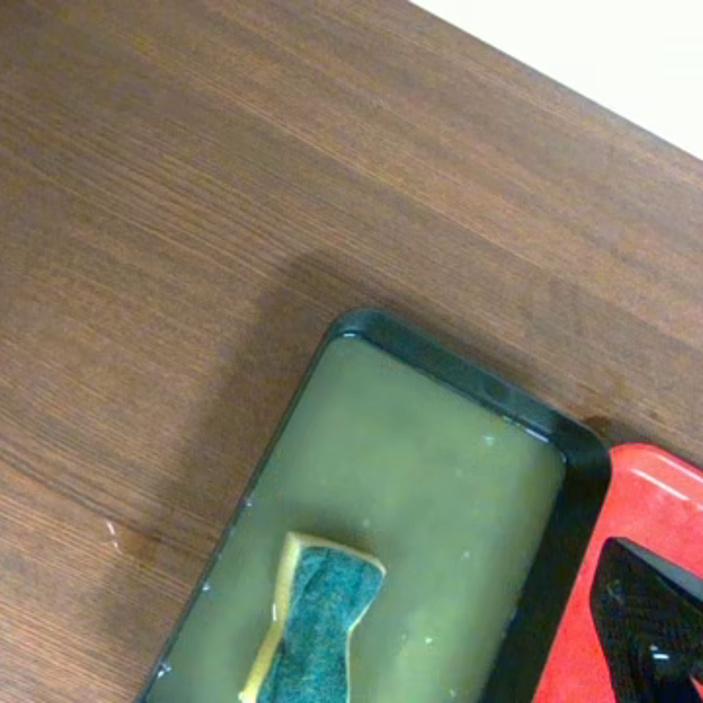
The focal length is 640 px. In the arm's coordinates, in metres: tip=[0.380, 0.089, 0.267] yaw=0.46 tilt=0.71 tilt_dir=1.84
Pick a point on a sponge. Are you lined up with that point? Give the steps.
Sponge: pixel (329, 582)
Where the gripper would land, going straight down: (203, 524)
Gap right in the image ~ 0.067 m
Gap up in the image ~ -0.029 m
Image right, in the arm's axes = (cos(yaw), sin(yaw)) = (cos(0.46), sin(0.46)) = (0.896, 0.444)
Image up, in the arm's axes = (-sin(yaw), cos(yaw)) = (-0.444, 0.896)
Move = gap right * image right + gap up * image up = 0.067 * (0.896, 0.444) + (-0.029) * (-0.444, 0.896) = (0.073, 0.004) m
Target = tip + move = (0.380, 0.089) + (0.073, 0.004) = (0.453, 0.093) m
Length of the move = sqrt(0.073**2 + 0.004**2) = 0.073 m
Lined up (within 0.02 m)? 0.073 >= 0.02, so no
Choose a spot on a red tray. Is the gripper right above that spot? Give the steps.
Red tray: pixel (670, 508)
Where the gripper would land, going straight down: (203, 524)
Gap right in the image ~ 0.301 m
Gap up in the image ~ 0.011 m
Image right, in the arm's axes = (cos(yaw), sin(yaw)) = (cos(0.46), sin(0.46)) = (0.896, 0.444)
Image up, in the arm's axes = (-sin(yaw), cos(yaw)) = (-0.444, 0.896)
Move = gap right * image right + gap up * image up = 0.301 * (0.896, 0.444) + 0.011 * (-0.444, 0.896) = (0.265, 0.143) m
Target = tip + move = (0.380, 0.089) + (0.265, 0.143) = (0.645, 0.232) m
Length of the move = sqrt(0.265**2 + 0.143**2) = 0.301 m
Lined up (within 0.02 m)? 0.301 >= 0.02, so no
